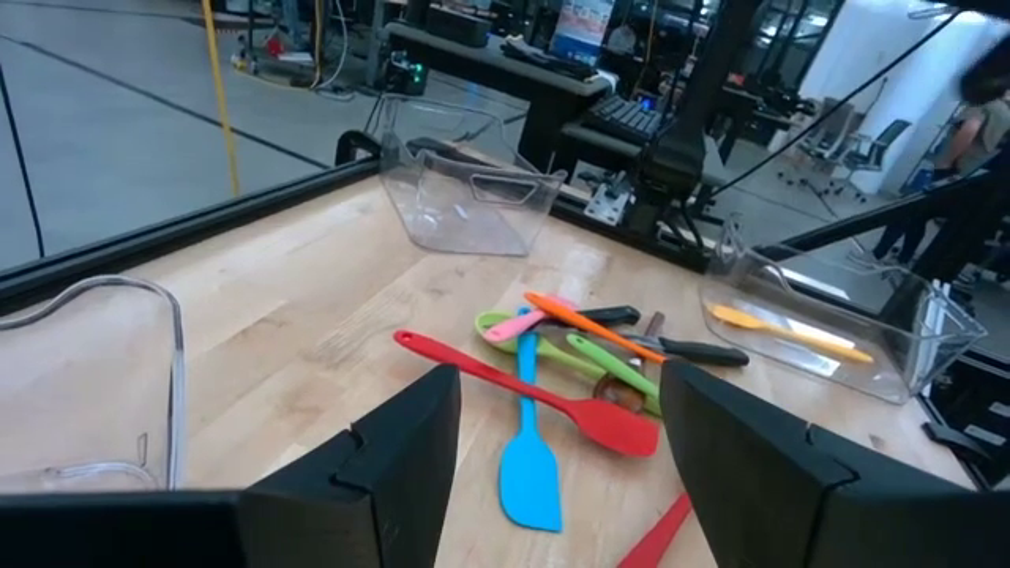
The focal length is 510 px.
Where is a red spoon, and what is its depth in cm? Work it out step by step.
Location: (616, 428)
Edges: (394, 333), (655, 445)
Size in the image = √((655 - 394)² + (445 - 333)²) = 284 px
Actual size ≈ 20.7 cm
Depth = focal length · actual size / size in the image = 510 · 20.7 / 284 = 37.2 cm
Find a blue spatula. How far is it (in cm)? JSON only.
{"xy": [527, 474], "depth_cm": 32.5}
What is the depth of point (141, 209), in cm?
208.2
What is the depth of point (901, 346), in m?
0.600
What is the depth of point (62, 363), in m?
0.304
